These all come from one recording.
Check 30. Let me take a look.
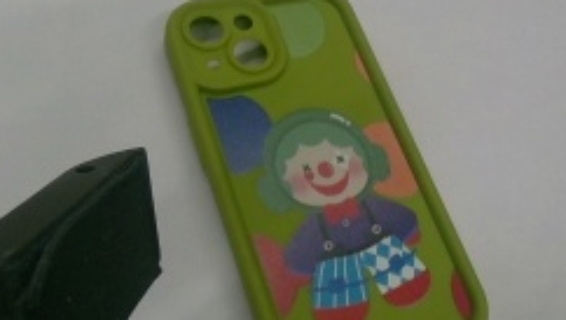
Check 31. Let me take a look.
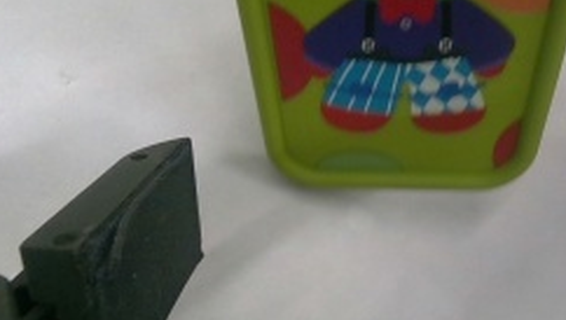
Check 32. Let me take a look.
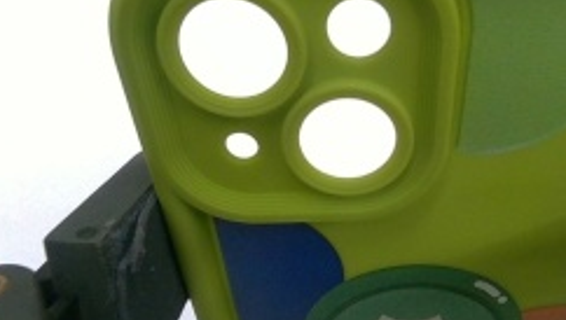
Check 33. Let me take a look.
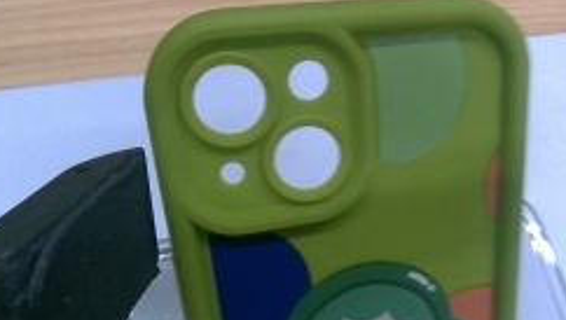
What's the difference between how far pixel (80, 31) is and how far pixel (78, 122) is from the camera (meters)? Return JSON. {"result_m": 0.041}
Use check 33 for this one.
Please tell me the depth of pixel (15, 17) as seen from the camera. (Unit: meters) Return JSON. {"result_m": 0.253}
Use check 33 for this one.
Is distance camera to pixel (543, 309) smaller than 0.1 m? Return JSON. {"result": false}
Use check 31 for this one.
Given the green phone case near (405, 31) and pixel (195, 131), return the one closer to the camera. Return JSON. {"result": "green phone case near (405, 31)"}
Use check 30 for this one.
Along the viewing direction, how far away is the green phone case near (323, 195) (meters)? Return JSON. {"result_m": 0.176}
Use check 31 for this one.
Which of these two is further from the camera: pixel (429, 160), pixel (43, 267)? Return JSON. {"result": "pixel (429, 160)"}
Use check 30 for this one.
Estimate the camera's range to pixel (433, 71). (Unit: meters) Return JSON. {"result_m": 0.217}
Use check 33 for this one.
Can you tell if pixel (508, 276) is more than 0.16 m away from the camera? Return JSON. {"result": false}
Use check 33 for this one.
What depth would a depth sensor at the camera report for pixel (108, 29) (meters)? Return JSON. {"result_m": 0.252}
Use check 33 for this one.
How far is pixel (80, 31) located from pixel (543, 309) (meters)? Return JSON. {"result_m": 0.237}
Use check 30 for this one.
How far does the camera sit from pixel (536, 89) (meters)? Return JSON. {"result_m": 0.223}
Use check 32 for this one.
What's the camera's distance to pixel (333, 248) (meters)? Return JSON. {"result_m": 0.080}
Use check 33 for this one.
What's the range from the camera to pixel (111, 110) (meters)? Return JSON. {"result_m": 0.213}
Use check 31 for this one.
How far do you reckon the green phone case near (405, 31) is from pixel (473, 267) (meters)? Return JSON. {"result_m": 0.094}
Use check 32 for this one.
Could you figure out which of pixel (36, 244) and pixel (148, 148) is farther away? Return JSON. {"result": "pixel (36, 244)"}
